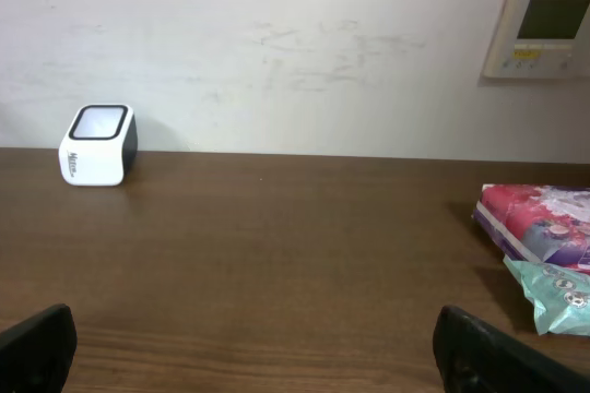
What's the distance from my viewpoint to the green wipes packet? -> 11.2 inches
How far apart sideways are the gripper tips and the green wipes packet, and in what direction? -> right 9.9 inches
